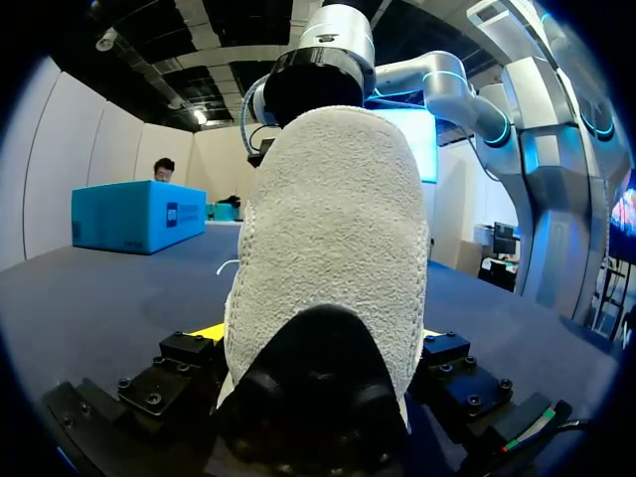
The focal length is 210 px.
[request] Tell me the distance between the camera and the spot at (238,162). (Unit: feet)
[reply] 7.4 ft.
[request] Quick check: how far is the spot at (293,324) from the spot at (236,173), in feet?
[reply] 8.4 ft.
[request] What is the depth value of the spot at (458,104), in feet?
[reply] 1.1 ft.
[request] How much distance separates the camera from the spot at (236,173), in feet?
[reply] 7.5 ft.
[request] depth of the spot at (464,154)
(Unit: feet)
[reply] 8.2 ft.
